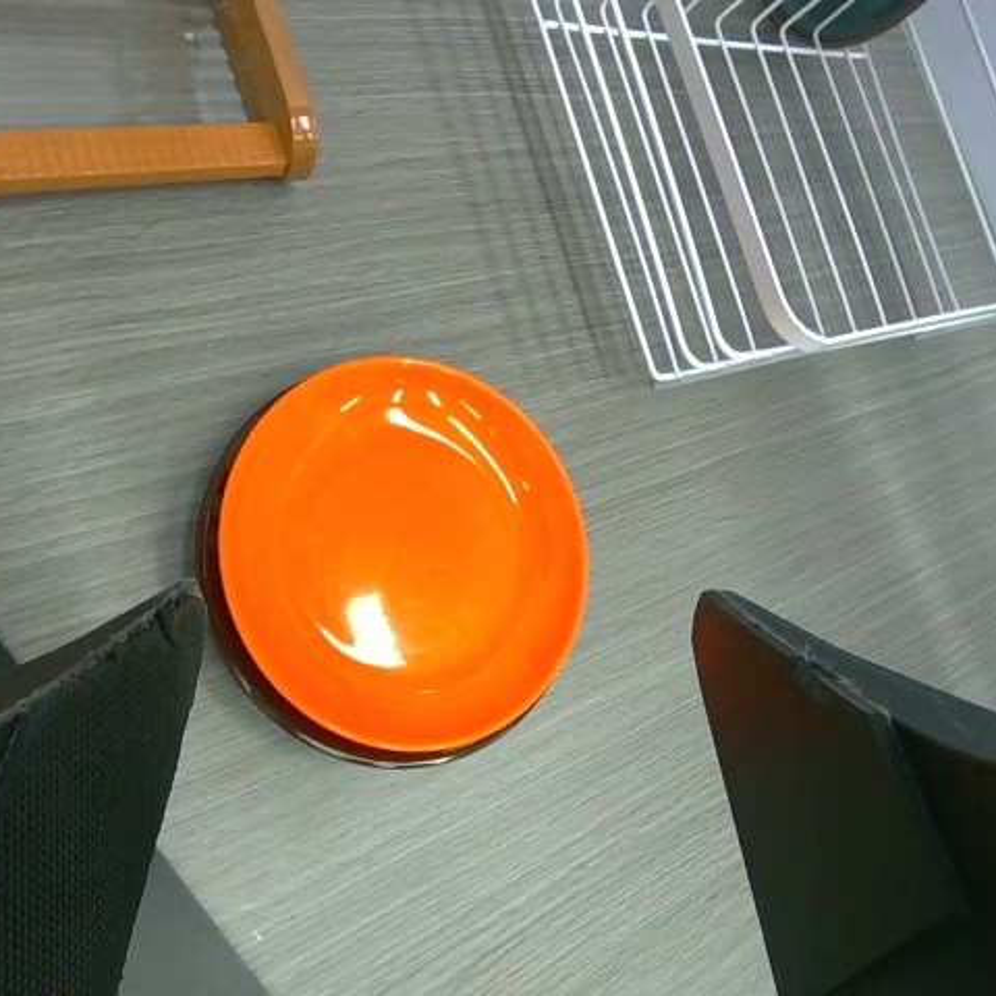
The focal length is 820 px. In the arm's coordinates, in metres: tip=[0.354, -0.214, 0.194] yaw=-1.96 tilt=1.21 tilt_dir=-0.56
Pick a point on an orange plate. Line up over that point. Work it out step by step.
Orange plate: pixel (401, 548)
Going straight down, the gripper lands at: (279, 670)
Error right in the picture ≈ 0.048 m
Error up in the picture ≈ 0.051 m
Picture right, in the arm's axes = (cos(yaw), sin(yaw)) = (cos(-1.96), sin(-1.96)) = (-0.379, -0.925)
Picture up, in the arm's axes = (-sin(yaw), cos(yaw)) = (0.925, -0.379)
Move = error right × picture right + error up × picture up = 0.048 × (-0.379, -0.925) + 0.051 × (0.925, -0.379) = (0.029, -0.064) m
New position = tip + move = (0.354, -0.214) + (0.029, -0.064) = (0.383, -0.278) m
Distance to move = √(0.029² + (-0.064)²) = 0.070 m
Lined up already (within 0.02 m)? 0.070 ≥ 0.02, so no
